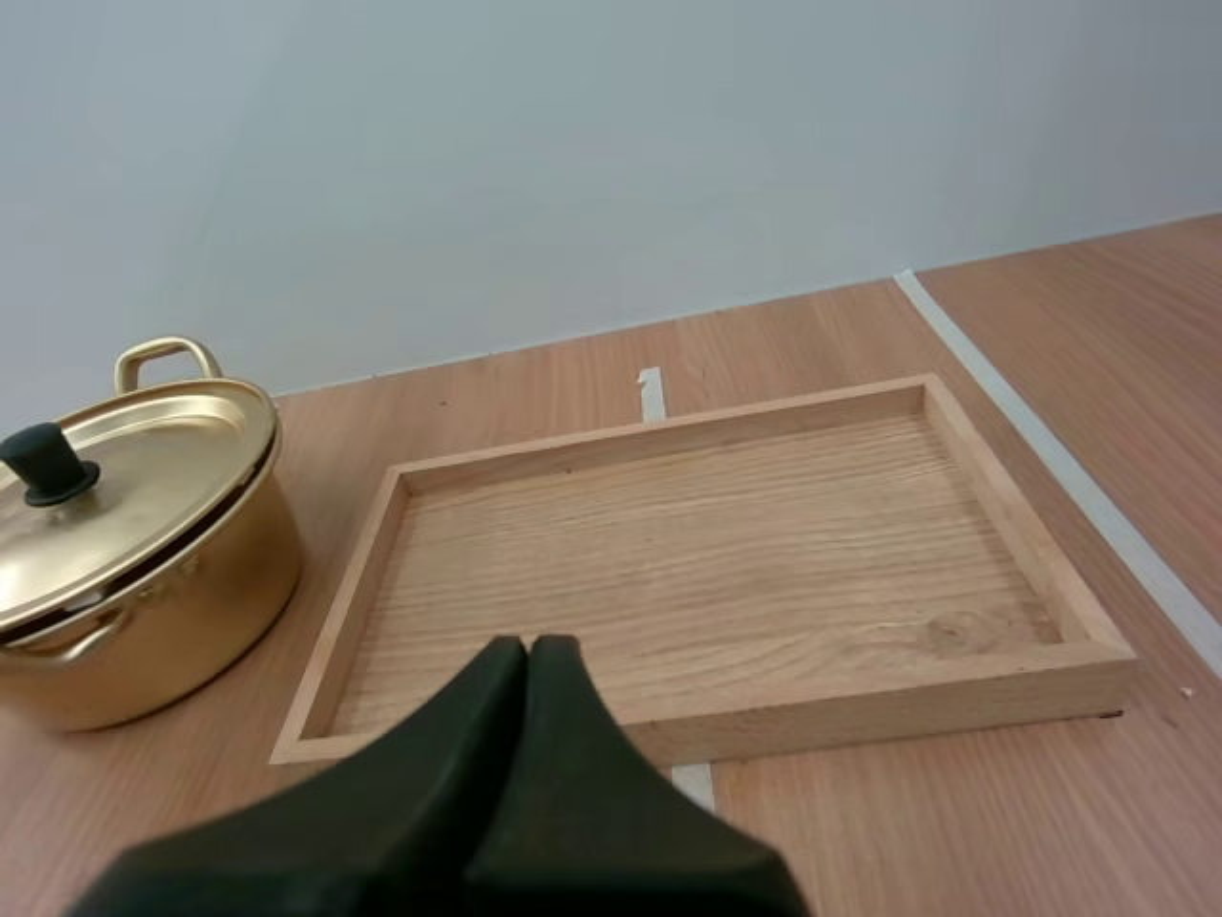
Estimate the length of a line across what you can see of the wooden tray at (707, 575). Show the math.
Actual size: about 26.0 cm
Edges: (321, 631), (1054, 540)
Size in the image = sqrt((1054 - 321)^2 + (631 - 540)^2) = 739 px
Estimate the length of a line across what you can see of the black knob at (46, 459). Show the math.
Actual size: about 3.1 cm
Edges: (27, 427), (70, 497)
Size in the image = sqrt((70 - 27)^2 + (497 - 427)^2) = 82 px
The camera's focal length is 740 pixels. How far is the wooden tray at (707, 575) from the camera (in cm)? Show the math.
Depth = focal length * actual size / size in the image = 740 * 26.0 / 739 = 26.0 cm
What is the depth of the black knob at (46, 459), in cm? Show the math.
Depth = focal length * actual size / size in the image = 740 * 3.1 / 82 = 28.0 cm
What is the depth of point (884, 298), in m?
0.443
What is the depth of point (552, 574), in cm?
30.2
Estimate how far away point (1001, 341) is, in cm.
38.2
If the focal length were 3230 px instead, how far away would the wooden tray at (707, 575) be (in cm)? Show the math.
Depth = focal length * actual size / size in the image = 3230 * 26.0 / 739 = 113.6 cm
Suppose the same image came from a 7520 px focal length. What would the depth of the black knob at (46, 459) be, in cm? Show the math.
Depth = focal length * actual size / size in the image = 7520 * 3.1 / 82 = 284.3 cm
